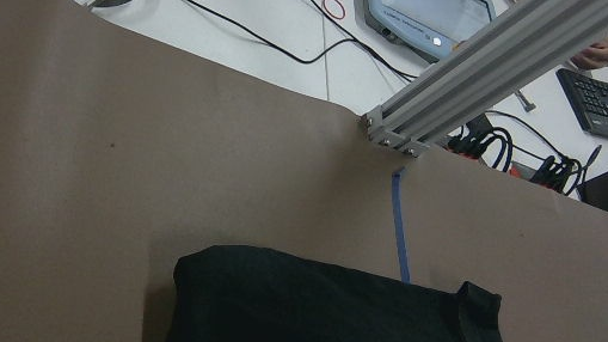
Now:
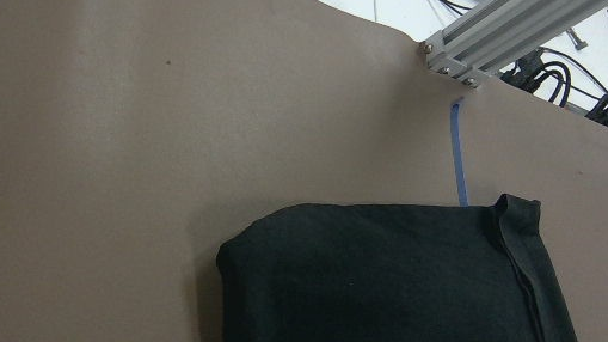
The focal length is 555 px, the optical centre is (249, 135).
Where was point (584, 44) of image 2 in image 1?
[533, 106]
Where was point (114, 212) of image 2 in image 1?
[52, 294]
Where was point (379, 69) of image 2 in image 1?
[321, 143]
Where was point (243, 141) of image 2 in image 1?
[184, 219]
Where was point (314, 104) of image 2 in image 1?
[256, 180]
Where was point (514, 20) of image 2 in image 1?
[442, 97]
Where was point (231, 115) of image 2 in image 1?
[173, 194]
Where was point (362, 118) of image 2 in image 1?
[304, 192]
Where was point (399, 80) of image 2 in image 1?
[341, 153]
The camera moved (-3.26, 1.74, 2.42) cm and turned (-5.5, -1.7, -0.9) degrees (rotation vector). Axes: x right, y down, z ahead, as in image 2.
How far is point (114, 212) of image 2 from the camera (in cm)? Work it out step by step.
In image 1: (52, 294)
Lens distortion: small
With the camera's turn undone = (52, 294) rotated by (5.5, 1.7, 0.9) degrees = (72, 234)
Shift in x = 72 - 114 = -42 px
Pixels from centre = 72 - 249 = -177 px
Depth = (focal length * move right - pixels from centre * move ahead) / shift = (555 * (-3.26) - (-177) * 2.42) / (-42) = (-1809.3 - (-428.34)) / (-42) = -1380.96 / (-42) = 32.9 cm
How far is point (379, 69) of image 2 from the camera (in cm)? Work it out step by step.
In image 1: (321, 143)
Lens distortion: small
With the camera's turn undone = (321, 143) rotated by (5.5, 1.7, 0.9) degrees = (338, 91)
Shift in x = 338 - 379 = -41 px
Pixels from centre = 338 - 249 = 89 px
Depth = (focal length * move right - pixels from centre * move ahead) / shift = (555 * (-3.26) - 89 * 2.42) / (-41) = (-1809.3 - 215.38) / (-41) = -2024.68 / (-41) = 49.4 cm
